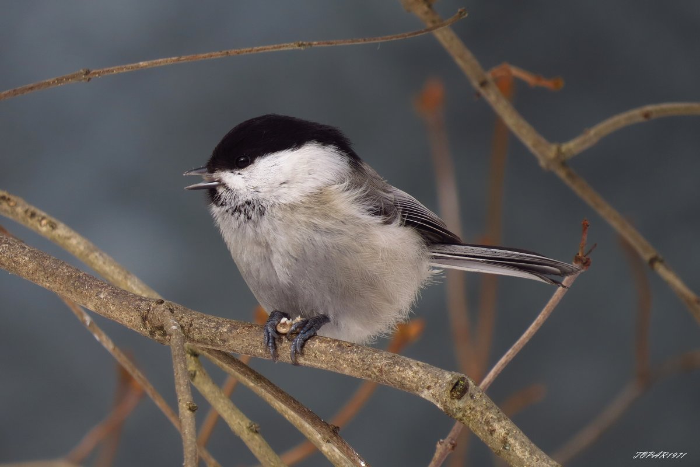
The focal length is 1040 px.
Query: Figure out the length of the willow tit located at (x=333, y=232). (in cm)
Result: I make the willow tit located at (x=333, y=232) about 11.4 centimetres.
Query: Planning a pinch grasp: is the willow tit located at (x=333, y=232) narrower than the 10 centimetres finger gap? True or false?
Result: True.
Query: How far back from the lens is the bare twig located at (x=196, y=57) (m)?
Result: Roughly 0.271 metres from the viewpoint.
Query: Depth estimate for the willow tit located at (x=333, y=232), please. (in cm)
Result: About 30.1 centimetres.
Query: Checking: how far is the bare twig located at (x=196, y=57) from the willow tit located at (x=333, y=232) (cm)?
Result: Just about 6.5 centimetres.
